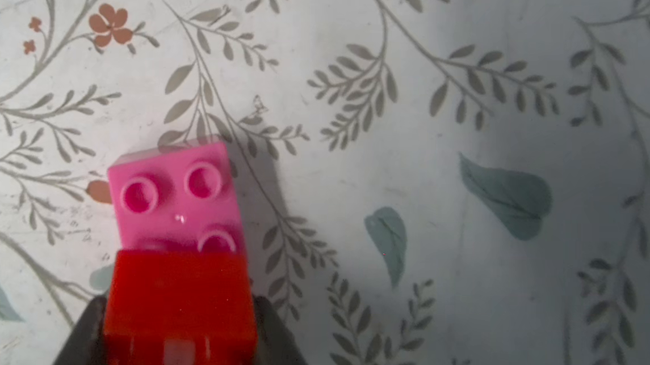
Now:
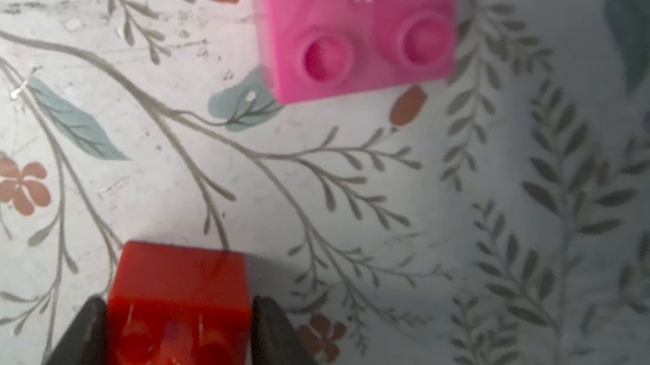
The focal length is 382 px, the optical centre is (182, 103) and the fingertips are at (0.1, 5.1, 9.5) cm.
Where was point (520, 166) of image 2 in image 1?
[327, 340]
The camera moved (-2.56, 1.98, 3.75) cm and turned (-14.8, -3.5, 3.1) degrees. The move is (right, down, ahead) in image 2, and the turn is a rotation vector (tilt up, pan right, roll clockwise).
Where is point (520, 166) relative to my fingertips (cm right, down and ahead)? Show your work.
Same point in image 1: (327, 340)
Lens distortion: small
Corrected for the turn = (327, 340) rotated by (14.8, 3.5, -3.1) degrees = (346, 216)
Shift in x = 346 - 520 = -174 px
Pixels from centre = 346 - 182 = 164 px
Depth = (focal length × move right - pixels from centre × move ahead) / shift = (382 × (-2.56) - 164 × 3.75) / (-174) = (-977.92 - 615) / (-174) = -1592.92 / (-174) = 9.2 cm
Right of the camera = (x - centre x) × depth / focal length = (520 - 182) × 9.2 / 382 = 8.1 cm
Down from the camera = (y - centre y) × depth / focal length = (166 - 103) × 9.2 / 382 = 1.5 cm
From the fingertips = (right, down, depth) - fingertips = (8.1, 1.5, 9.2) - (0.1, 5.1, 9.5) = (8.0, -3.6, -0.3) cm
If I closed now, would that point be between the fingertips? no
